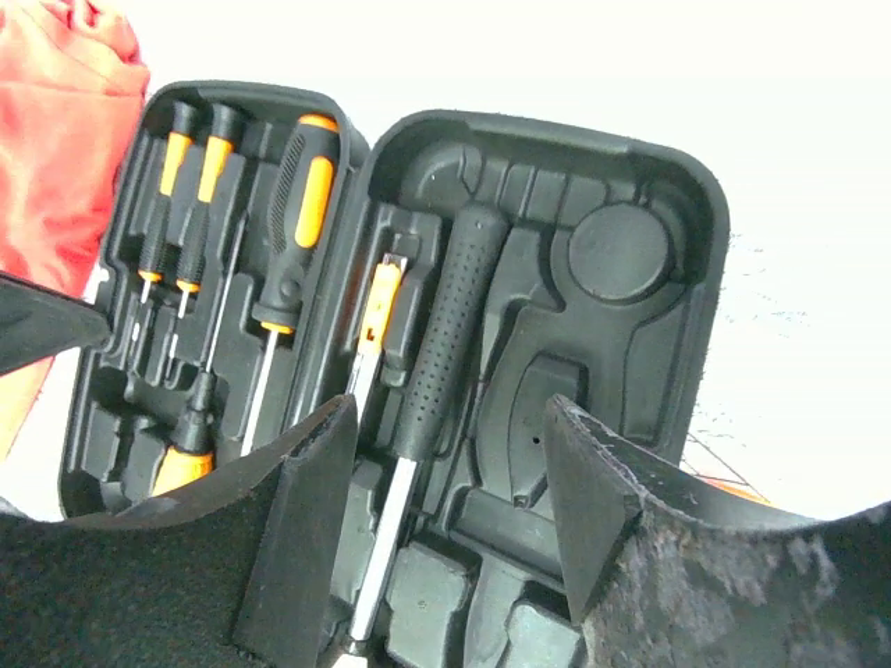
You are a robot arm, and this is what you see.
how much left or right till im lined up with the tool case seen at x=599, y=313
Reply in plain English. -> 2.3 inches to the right to line up with the tool case seen at x=599, y=313.
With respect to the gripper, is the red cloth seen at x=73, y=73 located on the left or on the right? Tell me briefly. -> From what I can see, left.
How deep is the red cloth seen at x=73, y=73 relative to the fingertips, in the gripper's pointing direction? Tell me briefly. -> The red cloth seen at x=73, y=73: 9.1 inches.
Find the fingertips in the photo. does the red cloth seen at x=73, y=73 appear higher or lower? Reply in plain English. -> In the photo, the red cloth seen at x=73, y=73 appears higher than the fingertips.
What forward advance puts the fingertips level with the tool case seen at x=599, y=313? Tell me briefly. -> Estimated 2.4 inches.
